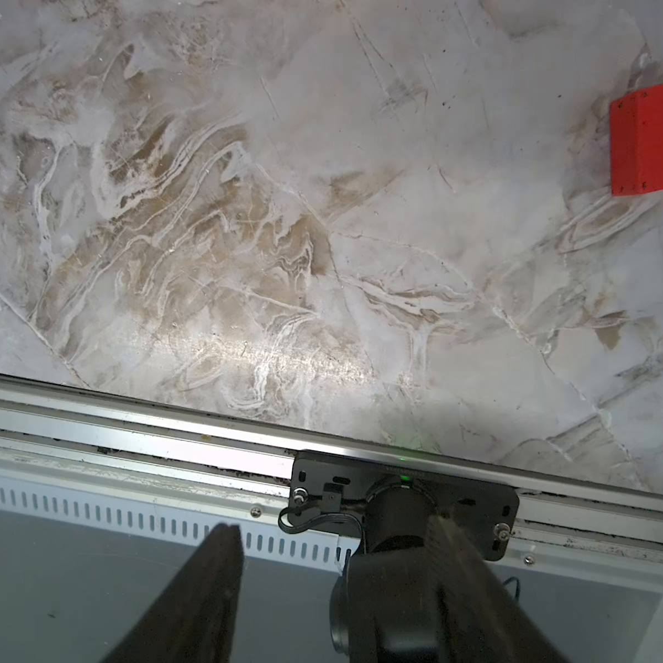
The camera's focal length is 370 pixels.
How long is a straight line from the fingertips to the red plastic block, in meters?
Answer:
0.290
